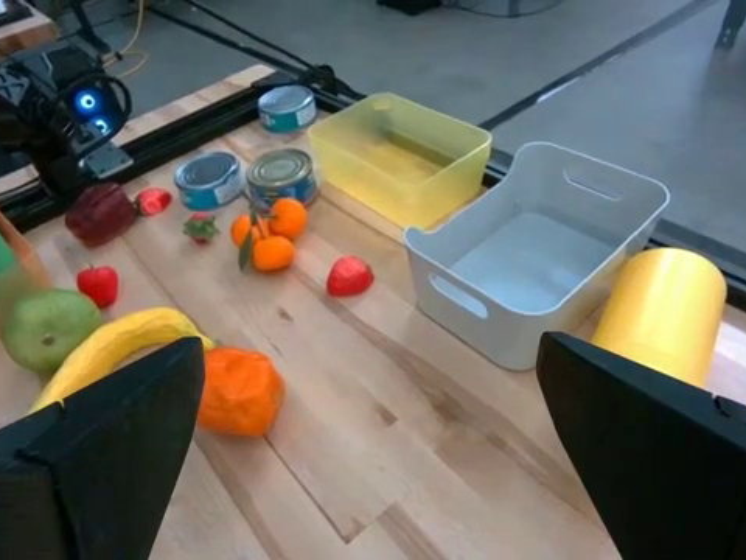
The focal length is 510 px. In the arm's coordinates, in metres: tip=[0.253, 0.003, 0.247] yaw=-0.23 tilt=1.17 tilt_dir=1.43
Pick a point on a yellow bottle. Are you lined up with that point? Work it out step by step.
Yellow bottle: at (659, 321)
Spot straight below the gripper: below the picture
Error right in the picture ≈ 0.165 m
Error up in the picture ≈ 0.156 m
Picture right, in the arm's axes = (cos(yaw), sin(yaw)) = (cos(-0.23), sin(-0.23)) = (0.974, -0.228)
Picture up, in the arm's axes = (-sin(yaw), cos(yaw)) = (0.228, 0.974)
Move = error right × picture right + error up × picture up = 0.165 × (0.974, -0.228) + 0.156 × (0.228, 0.974) = (0.196, 0.114) m
Target = tip + move = (0.253, 0.003) + (0.196, 0.114) = (0.449, 0.117) m
Length of the move = √(0.196² + 0.114²) = 0.227 m
Lined up (within 0.02 m)? 0.227 ≥ 0.02, so no
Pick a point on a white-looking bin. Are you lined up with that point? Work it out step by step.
White-looking bin: at (515, 266)
Spot straight below the gripper: below the picture
Error right in the picture ≈ 0.105 m
Error up in the picture ≈ 0.288 m
Picture right, in the arm's axes = (cos(yaw), sin(yaw)) = (cos(-0.23), sin(-0.23)) = (0.974, -0.228)
Picture up, in the arm's axes = (-sin(yaw), cos(yaw)) = (0.228, 0.974)
Move = error right × picture right + error up × picture up = 0.105 × (0.974, -0.228) + 0.288 × (0.228, 0.974) = (0.168, 0.257) m
Target = tip + move = (0.253, 0.003) + (0.168, 0.257) = (0.421, 0.260) m
Length of the move = √(0.168² + 0.257²) = 0.307 m
Lined up (within 0.02 m)? 0.307 ≥ 0.02, so no
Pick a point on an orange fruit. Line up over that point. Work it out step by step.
Orange fruit: at (286, 223)
Spot straight below the gripper: below the picture
Error right in the picture ≈ -0.113 m
Error up in the picture ≈ 0.358 m
Picture right, in the arm's axes = (cos(yaw), sin(yaw)) = (cos(-0.23), sin(-0.23)) = (0.974, -0.228)
Picture up, in the arm's axes = (-sin(yaw), cos(yaw)) = (0.228, 0.974)
Move = error right × picture right + error up × picture up = -0.113 × (0.974, -0.228) + 0.358 × (0.228, 0.974) = (-0.028, 0.374) m
Target = tip + move = (0.253, 0.003) + (-0.028, 0.374) = (0.225, 0.377) m
Length of the move = √((-0.028)² + 0.374²) = 0.375 m
Lined up already (within 0.02 m)? 0.375 ≥ 0.02, so no
